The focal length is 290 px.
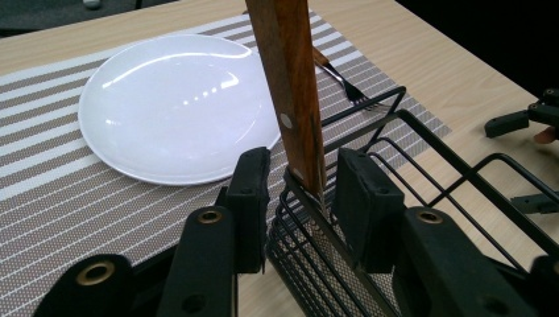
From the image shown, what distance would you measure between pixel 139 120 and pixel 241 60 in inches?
5.26

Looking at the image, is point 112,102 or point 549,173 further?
point 549,173

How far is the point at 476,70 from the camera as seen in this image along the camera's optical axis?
405mm

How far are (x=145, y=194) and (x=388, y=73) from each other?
323mm

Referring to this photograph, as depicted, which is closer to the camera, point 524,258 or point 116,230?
point 116,230

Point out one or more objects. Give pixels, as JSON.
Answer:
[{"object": "wooden-handled utensil", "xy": [294, 93]}]

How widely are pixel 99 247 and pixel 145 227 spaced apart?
1.35 inches

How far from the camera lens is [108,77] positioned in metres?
0.29

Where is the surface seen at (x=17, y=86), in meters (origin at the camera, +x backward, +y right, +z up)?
(-0.288, -0.265, 0.073)

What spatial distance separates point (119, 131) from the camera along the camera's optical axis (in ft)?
0.87

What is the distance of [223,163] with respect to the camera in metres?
0.26

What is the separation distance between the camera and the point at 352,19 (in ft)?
1.44

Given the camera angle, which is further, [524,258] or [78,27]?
[78,27]

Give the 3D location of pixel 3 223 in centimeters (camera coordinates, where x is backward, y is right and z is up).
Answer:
(-21.6, -20.9, -4.9)

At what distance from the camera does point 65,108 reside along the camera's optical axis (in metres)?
0.28

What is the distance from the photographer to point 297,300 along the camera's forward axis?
0.679 ft

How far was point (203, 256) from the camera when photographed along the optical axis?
0.06 meters

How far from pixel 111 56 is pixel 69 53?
0.05 meters
